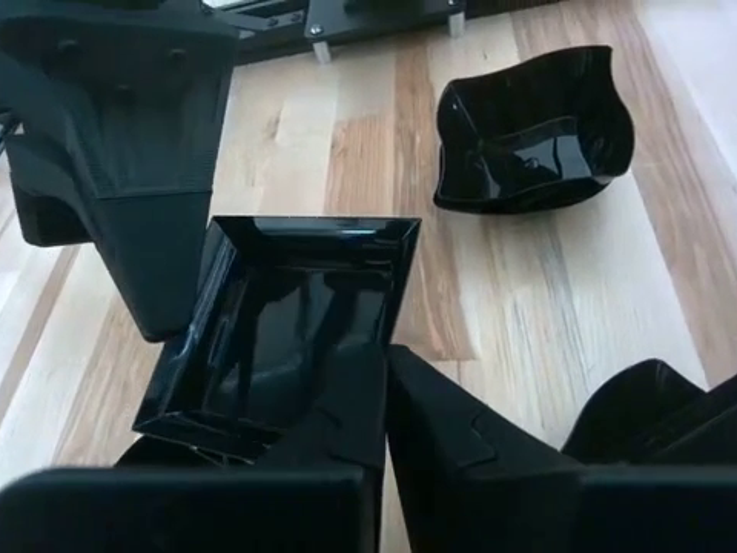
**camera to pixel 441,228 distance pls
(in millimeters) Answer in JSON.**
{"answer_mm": 285}

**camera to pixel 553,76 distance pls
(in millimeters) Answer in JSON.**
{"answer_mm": 269}

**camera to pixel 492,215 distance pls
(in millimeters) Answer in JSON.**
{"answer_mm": 283}

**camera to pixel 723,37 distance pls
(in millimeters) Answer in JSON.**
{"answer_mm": 325}

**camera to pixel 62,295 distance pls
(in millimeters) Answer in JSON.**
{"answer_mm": 314}

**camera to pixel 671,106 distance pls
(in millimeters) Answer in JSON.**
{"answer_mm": 302}

